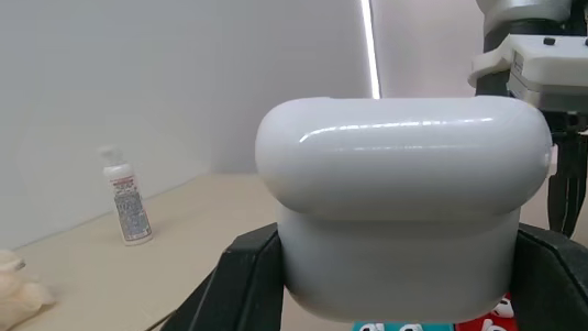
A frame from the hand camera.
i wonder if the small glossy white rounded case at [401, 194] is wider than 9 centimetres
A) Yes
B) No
B

